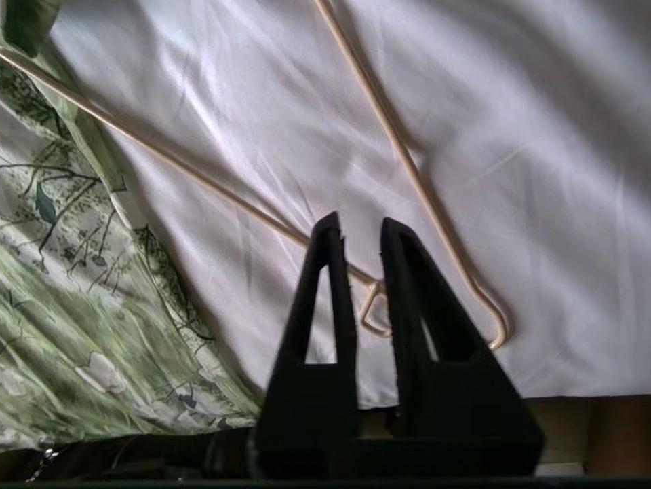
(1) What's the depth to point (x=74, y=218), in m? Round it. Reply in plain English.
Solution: Point (x=74, y=218) has a depth from the camera of 0.23 m.
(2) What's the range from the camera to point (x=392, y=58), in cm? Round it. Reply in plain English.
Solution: The distance from the camera to point (x=392, y=58) is 15 cm.
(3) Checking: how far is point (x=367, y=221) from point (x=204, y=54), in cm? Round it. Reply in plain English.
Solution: The segment joining point (x=367, y=221) and point (x=204, y=54) has a length of 10 cm.
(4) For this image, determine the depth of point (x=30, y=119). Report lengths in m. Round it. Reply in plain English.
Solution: From where the picture was taken, point (x=30, y=119) is about 0.21 m away.
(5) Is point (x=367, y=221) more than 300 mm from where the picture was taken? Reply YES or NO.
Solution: NO
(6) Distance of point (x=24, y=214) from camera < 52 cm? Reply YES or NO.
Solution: YES
